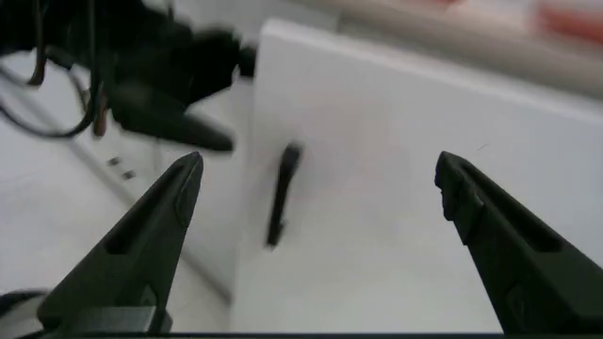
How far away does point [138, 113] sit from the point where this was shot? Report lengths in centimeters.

19.2 cm.

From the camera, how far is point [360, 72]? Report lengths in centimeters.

18.9 cm.

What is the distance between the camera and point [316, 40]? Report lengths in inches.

7.5 in.

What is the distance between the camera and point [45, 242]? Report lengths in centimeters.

85.9 cm.

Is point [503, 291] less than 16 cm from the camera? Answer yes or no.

Yes.

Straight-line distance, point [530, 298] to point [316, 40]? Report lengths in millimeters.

168 mm.

